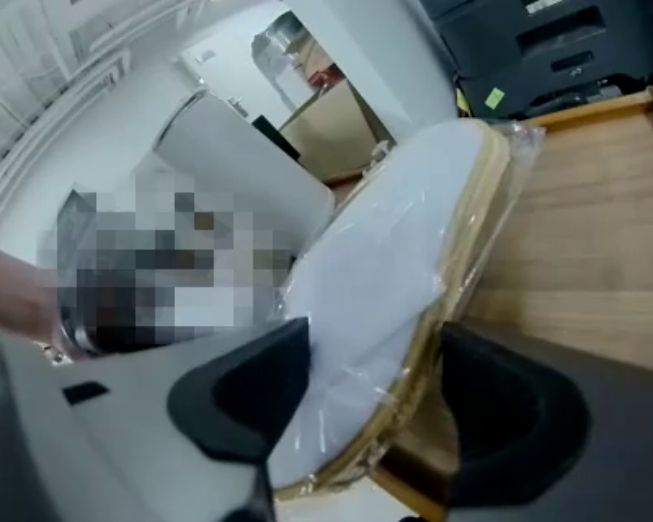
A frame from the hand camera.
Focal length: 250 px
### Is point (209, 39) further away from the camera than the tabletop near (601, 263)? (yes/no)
Yes

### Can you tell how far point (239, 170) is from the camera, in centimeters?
30.9 cm

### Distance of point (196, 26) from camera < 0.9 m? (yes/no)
No

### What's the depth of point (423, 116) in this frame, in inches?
23.2 in

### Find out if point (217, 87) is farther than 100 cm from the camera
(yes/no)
Yes

